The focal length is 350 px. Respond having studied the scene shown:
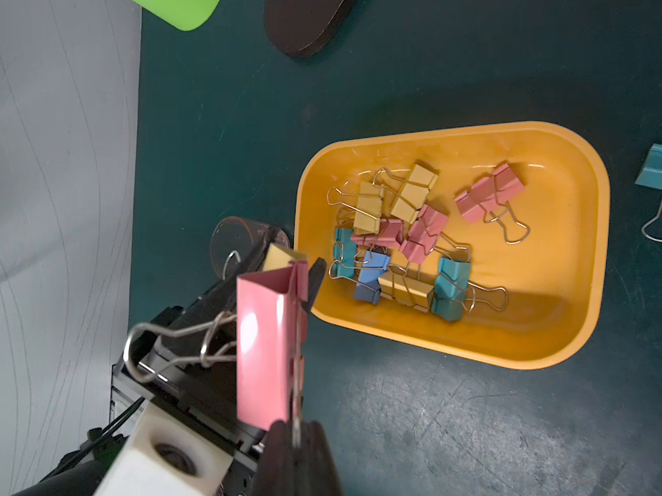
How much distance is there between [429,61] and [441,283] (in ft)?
0.682

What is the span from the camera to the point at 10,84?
48.1cm

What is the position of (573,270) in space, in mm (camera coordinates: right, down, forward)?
(187, 17, 301)

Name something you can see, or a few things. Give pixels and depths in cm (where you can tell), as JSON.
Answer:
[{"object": "storage box", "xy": [543, 274], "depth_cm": 31.4}, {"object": "binder clips", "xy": [405, 244], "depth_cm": 36.0}, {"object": "large pink clip", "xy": [265, 352]}]

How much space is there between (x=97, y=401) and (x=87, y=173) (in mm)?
428

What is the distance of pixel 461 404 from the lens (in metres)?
0.345

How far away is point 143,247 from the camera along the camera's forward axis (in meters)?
0.619

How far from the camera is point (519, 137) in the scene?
0.277 m

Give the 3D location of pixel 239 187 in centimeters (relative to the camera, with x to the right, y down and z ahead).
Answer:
(-13.4, -8.3, 49.3)

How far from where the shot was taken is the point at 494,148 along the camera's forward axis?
0.303 m

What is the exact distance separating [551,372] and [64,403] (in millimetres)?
770

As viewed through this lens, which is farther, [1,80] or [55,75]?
[55,75]

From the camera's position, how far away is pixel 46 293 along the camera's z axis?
1.830 feet

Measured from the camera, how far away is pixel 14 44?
479 millimetres

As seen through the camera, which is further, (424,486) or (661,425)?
(424,486)

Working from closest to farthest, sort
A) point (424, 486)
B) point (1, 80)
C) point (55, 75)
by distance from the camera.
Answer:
1. point (424, 486)
2. point (1, 80)
3. point (55, 75)

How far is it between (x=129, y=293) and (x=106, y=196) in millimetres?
189

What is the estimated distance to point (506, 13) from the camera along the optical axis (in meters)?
0.332
